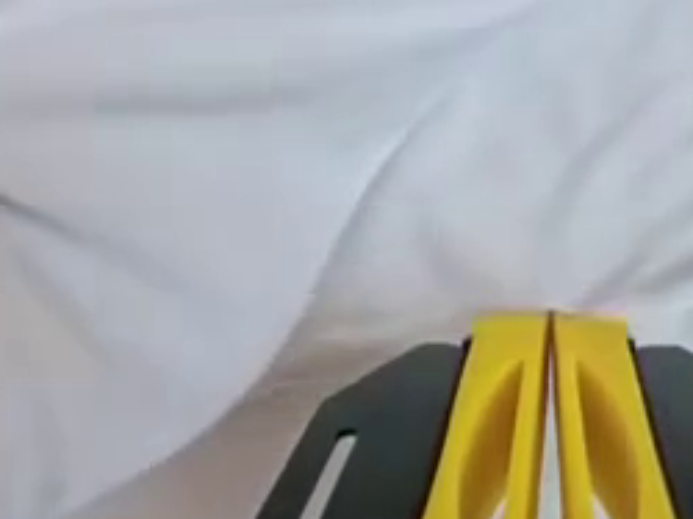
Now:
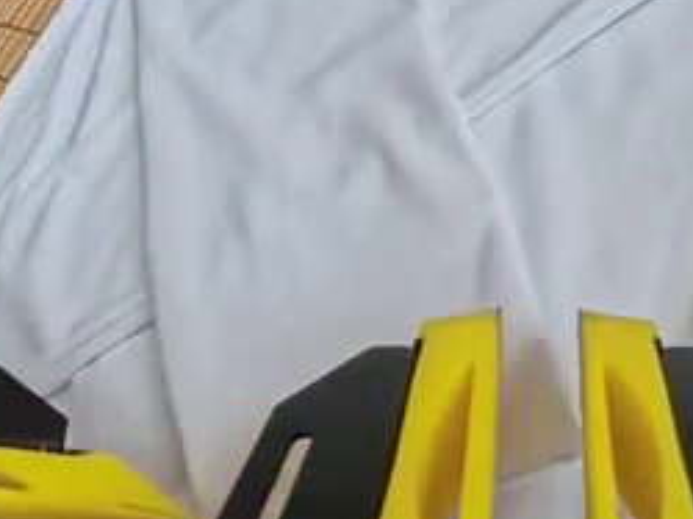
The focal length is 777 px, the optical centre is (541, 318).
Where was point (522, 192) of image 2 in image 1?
out of view
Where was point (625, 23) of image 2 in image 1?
out of view
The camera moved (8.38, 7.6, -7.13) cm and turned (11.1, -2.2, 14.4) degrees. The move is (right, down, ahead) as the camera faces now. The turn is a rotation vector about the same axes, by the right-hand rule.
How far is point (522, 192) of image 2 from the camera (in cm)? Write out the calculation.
Match in image 1: out of view, so can't triangulate
Depth by eye ≈ 22.0 cm
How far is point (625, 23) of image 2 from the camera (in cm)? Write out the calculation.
Match in image 1: out of view, so can't triangulate
Depth by eye ≈ 23.3 cm
